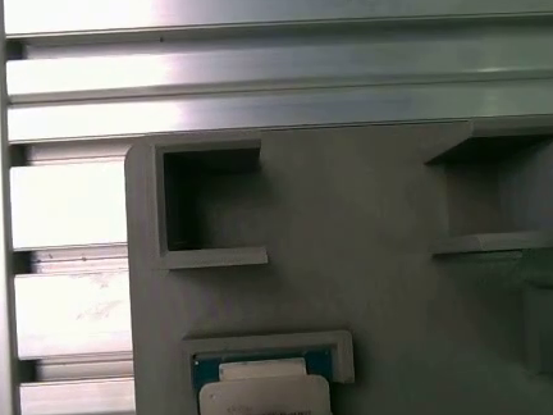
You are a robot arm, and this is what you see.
Question: Find the real distance, not the image one, between the surface at 169,73 and the cpu @ 259,396. No need to be exact. Don't use digits.
Answer: five inches

Question: Which lies at the greater depth: the cpu @ 259,396 or the surface at 415,9?
Answer: the surface at 415,9

Question: Depth estimate for the surface at 169,73, please. No need to be exact. Don't use digits.
Answer: eight inches

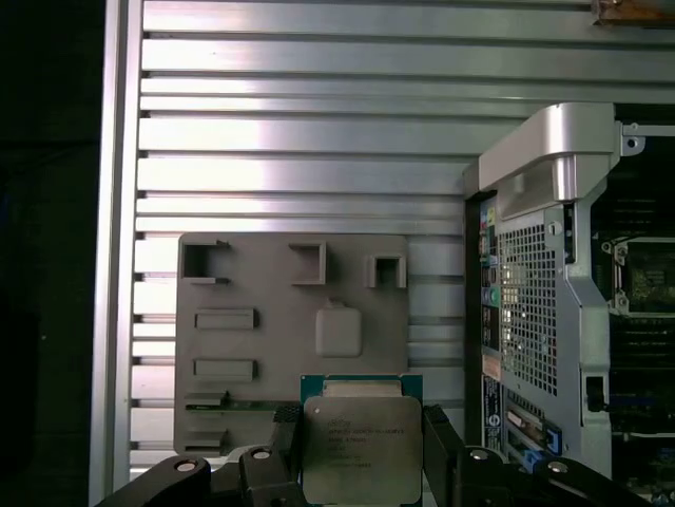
Question: Find the real distance, not the image one, between the surface at 490,196 and the surface at 358,399. No need to be exact. Don't use digits.
Answer: eleven inches

Question: Which lies at the greater depth: the surface at 428,375 or the cpu @ 359,428?
Answer: the surface at 428,375

Question: Depth estimate for the surface at 423,281, please. No need to be exact. Don't use digits.
Answer: sixteen inches

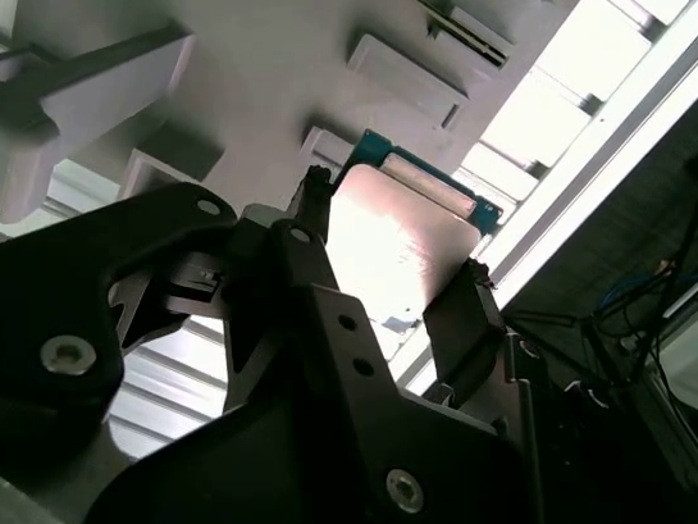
Question: Find the real distance, not the image one, between the surface at 689,59 and the cpu @ 406,253. No need to be exact. Don't use digits.
Answer: eight inches

Question: Which lies at the greater depth: the surface at 515,57 or the cpu @ 406,253?
Answer: the surface at 515,57

Question: Depth estimate for the surface at 18,80, please. No need to be exact. Don't use digits.
Answer: five inches

